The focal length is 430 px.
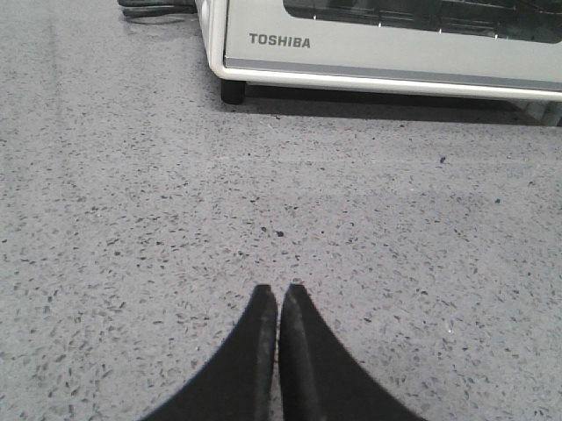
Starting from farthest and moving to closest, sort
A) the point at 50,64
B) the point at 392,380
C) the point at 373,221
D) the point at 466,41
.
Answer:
the point at 50,64 → the point at 466,41 → the point at 373,221 → the point at 392,380

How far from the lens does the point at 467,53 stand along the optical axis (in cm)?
30.9

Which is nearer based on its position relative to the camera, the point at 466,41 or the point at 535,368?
the point at 535,368

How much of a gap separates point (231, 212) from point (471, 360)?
0.123 metres

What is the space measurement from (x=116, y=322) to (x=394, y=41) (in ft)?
0.802

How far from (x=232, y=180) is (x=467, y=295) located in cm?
13.0

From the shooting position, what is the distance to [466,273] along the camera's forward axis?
202 millimetres

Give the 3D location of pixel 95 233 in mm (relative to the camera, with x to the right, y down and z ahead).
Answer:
(-83, 18, 195)

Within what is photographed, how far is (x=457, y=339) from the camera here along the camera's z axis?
172 millimetres

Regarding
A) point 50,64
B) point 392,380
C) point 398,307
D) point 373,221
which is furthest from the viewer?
point 50,64

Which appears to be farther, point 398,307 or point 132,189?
point 132,189

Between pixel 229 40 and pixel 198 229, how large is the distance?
0.452 feet

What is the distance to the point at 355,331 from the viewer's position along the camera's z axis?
0.170m

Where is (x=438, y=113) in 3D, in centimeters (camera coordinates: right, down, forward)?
(12.5, -6.3, 34.5)

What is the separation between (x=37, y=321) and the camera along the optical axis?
157mm

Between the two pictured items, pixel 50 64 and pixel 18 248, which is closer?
pixel 18 248

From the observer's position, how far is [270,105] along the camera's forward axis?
1.061 ft

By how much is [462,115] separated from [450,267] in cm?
18.5

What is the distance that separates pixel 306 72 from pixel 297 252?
146 millimetres

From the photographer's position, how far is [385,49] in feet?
0.978

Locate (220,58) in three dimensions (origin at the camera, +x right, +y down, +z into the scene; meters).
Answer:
(-0.039, -0.087, 0.279)

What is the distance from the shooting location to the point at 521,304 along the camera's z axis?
18.9 centimetres

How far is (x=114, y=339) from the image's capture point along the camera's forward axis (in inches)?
6.09
